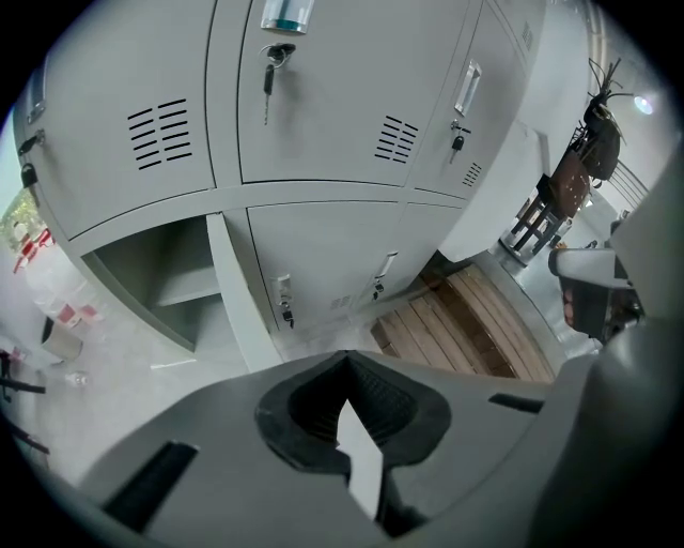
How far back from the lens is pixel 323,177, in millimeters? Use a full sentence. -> From where the picture was taken, pixel 323,177 is about 198 mm away.
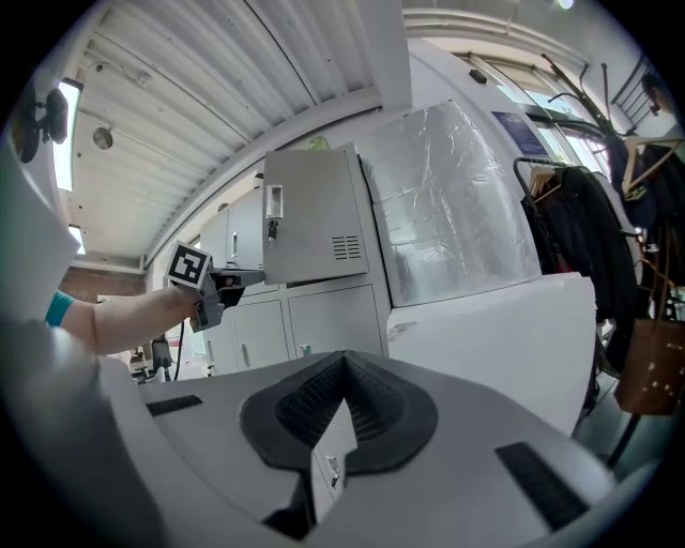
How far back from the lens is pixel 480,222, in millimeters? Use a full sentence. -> From where the picture was taken, pixel 480,222 is about 347 mm away.
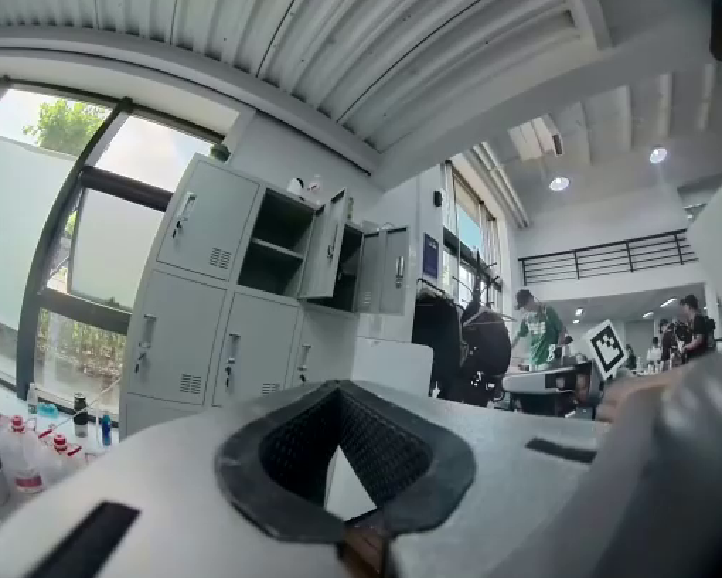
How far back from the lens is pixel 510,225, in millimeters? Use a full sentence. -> From where the picture was taken, pixel 510,225 is about 5408 mm away.
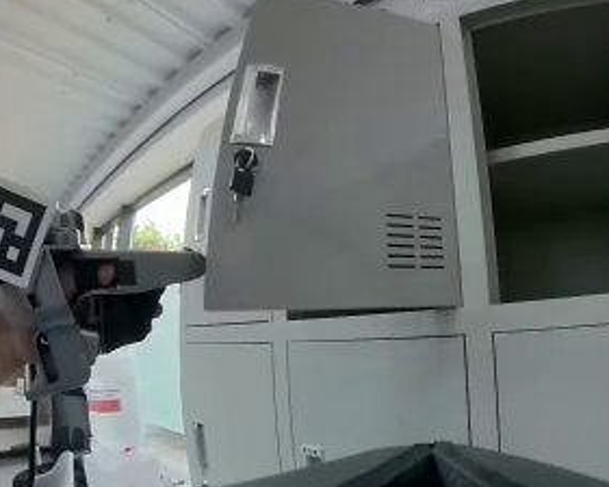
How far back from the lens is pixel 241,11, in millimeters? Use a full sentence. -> From where the picture was taken, pixel 241,11 is about 1602 mm away.
